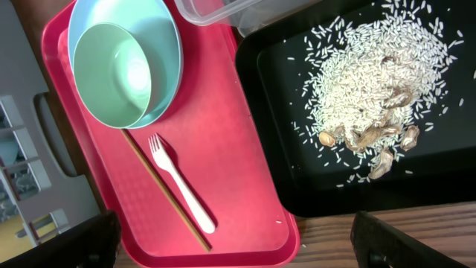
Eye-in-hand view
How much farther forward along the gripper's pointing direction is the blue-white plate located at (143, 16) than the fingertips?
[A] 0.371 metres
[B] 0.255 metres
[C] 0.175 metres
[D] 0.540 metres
B
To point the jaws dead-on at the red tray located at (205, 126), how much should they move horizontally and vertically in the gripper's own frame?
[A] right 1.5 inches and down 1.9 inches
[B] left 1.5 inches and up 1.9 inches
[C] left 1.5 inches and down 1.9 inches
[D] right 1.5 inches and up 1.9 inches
C
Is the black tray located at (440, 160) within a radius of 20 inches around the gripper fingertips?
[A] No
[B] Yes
B
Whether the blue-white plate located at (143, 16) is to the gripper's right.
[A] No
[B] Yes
A
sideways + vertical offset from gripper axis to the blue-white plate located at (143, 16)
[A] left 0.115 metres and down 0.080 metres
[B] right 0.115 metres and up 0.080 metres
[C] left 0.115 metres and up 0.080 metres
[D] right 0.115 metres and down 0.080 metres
C
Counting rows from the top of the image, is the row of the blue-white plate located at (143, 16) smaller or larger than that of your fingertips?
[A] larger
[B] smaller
B
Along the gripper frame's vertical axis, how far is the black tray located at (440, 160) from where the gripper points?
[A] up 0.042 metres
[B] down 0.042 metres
B
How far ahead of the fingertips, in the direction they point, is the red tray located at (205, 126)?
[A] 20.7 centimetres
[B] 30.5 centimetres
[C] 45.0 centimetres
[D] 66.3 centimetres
A
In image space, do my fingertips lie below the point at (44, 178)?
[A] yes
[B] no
A
